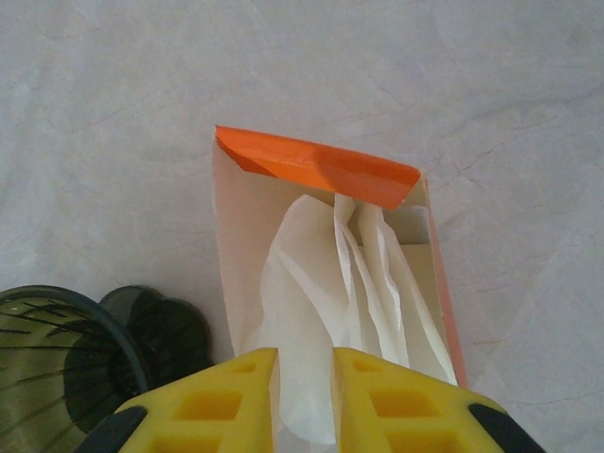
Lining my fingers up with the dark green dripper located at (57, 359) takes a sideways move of five inches to the left.
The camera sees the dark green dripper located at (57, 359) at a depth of seven inches.
